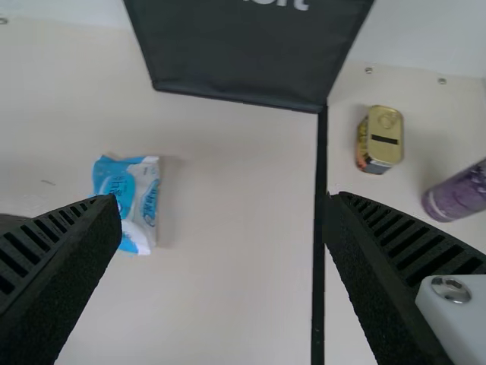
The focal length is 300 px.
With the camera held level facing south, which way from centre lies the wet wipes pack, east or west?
East
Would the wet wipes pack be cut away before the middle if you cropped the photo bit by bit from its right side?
No
